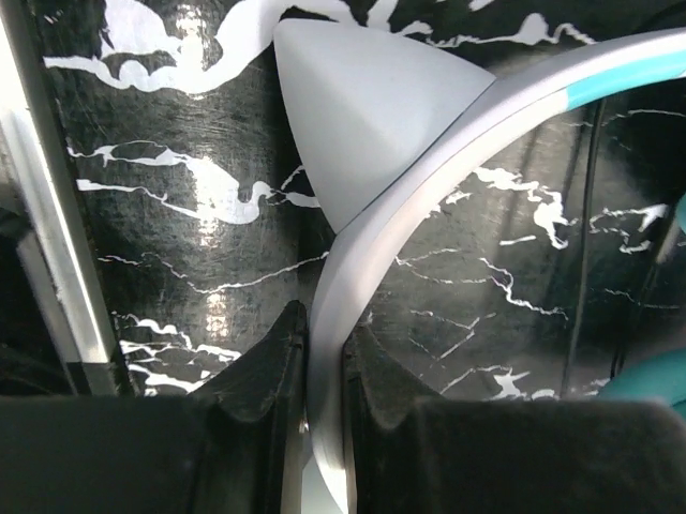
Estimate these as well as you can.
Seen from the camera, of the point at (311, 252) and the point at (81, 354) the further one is the point at (81, 354).
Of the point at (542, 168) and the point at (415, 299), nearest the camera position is the point at (542, 168).
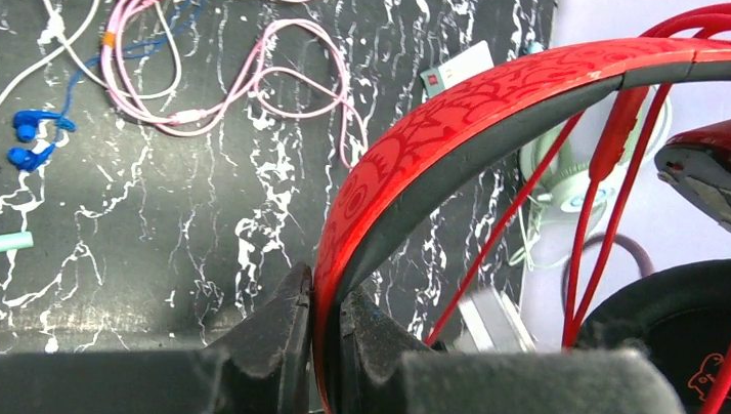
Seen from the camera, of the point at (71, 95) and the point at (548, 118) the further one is the point at (71, 95).
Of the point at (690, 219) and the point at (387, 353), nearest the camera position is the point at (387, 353).
